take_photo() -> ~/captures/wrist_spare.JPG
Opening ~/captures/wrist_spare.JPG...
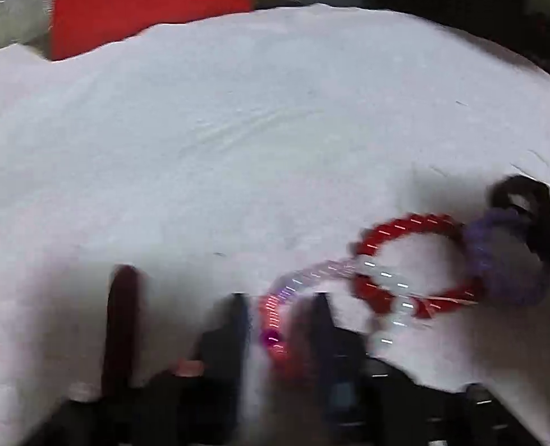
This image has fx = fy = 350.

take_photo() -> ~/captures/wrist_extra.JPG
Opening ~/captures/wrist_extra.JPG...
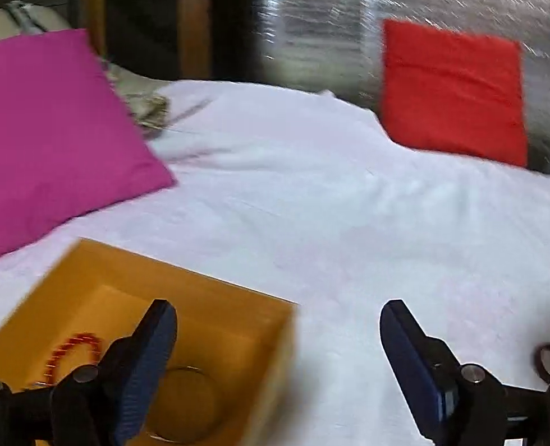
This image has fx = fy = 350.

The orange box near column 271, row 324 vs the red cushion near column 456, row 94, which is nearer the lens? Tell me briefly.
The orange box, I think.
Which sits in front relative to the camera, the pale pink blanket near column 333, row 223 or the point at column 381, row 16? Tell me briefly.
The pale pink blanket near column 333, row 223, I think.
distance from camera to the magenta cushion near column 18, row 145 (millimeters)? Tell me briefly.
That's 347 mm.
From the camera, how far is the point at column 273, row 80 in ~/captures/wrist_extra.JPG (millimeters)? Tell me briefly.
Looks like 1014 mm.
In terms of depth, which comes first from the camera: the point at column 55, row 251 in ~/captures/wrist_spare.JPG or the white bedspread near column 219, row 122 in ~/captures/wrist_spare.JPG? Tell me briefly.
The point at column 55, row 251 in ~/captures/wrist_spare.JPG is closest.
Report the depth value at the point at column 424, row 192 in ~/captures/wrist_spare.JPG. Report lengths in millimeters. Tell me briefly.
Close to 174 mm.
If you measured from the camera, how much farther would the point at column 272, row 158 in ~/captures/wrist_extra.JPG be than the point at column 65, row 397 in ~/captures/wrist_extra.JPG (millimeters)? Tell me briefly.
That's about 501 mm.
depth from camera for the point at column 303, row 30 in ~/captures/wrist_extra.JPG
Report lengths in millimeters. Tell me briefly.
I'd say 896 mm.
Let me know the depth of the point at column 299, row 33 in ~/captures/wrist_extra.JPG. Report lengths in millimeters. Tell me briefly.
I'd say 904 mm.
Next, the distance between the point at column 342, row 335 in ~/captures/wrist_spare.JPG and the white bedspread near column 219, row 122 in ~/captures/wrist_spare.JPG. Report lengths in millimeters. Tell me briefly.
172 mm
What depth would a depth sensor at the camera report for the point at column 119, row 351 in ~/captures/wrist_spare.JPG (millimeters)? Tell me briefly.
It's about 114 mm away.
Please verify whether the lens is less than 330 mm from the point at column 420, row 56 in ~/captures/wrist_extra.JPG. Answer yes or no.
No.
